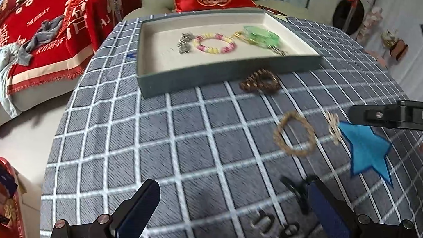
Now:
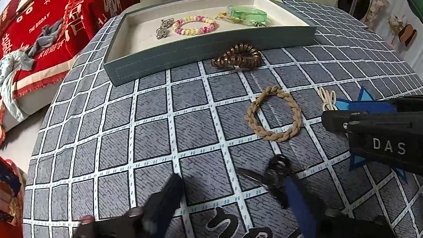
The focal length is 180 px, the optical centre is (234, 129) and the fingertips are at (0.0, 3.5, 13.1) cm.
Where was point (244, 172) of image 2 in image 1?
[277, 181]
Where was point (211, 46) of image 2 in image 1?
[235, 68]
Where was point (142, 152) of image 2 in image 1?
[187, 165]
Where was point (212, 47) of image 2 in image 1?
[236, 69]
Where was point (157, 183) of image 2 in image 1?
[206, 192]
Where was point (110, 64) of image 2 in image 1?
[145, 78]
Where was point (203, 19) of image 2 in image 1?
[222, 37]
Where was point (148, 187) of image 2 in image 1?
[198, 196]
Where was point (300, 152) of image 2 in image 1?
[315, 165]
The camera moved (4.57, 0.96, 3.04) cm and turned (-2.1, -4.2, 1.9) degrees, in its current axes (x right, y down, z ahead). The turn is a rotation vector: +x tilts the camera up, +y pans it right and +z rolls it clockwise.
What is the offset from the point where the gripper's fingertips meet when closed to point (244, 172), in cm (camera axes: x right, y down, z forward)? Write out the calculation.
In image 1: (277, 181)
Lens distortion: small
With the camera's turn undone = (277, 181) rotated by (2.1, 4.2, -1.9) degrees = (292, 173)
Parallax in x = 292 - 244 = 48 px
Pixels from centre = 292 - 234 = 58 px
Depth = (focal length * move right - pixels from centre * move ahead) / parallax = (180 * 4.57 - 58 * 3.04) / 48 = (822.6 - 176.32) / 48 = 646.28 / 48 = 13.5 cm
Right of the camera = (x - centre x) * depth / focal length = (244 - 234) * 13.5 / 180 = 0.8 cm
Down from the camera = (y - centre y) * depth / focal length = (172 - 129) * 13.5 / 180 = 3.2 cm
Offset = (right, down, depth) - fingertips = (0.8, 3.2, 13.5) - (0.0, 3.5, 13.1) = (0.8, -0.3, 0.4) cm
Between the fingers? yes
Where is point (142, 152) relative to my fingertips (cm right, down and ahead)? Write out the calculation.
In image 1: (187, 165)
Lens distortion: too large to triangulate
Depth by eye ≈ 13.4 cm
Right of the camera ≈ -7.6 cm
Down from the camera ≈ 1.9 cm
Offset = (right, down, depth) - fingertips = (-7.6, 1.9, 13.4) - (0.0, 3.5, 13.1) = (-7.6, -1.6, 0.3) cm
Between the fingers? no
